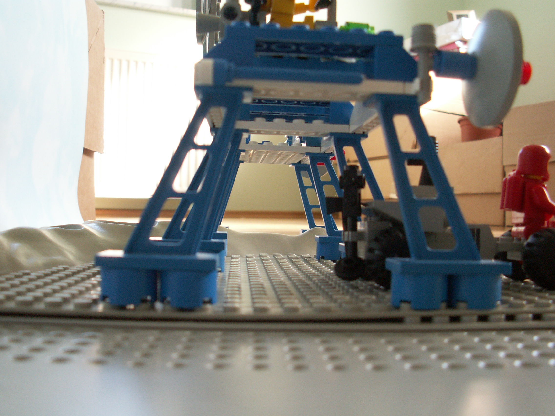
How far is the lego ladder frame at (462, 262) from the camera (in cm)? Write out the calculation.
Endpoints: (415, 96), (435, 309)
Real span ~ 6.2 cm
Span in pixels = sqrt((435 - 415)**2 + (309 - 96)**2) = 214 px
Focal length ~ 560 px
Distance from the camera = focal length * real span / span in pixels = 560 * 6.2 / 214 = 16.2 cm
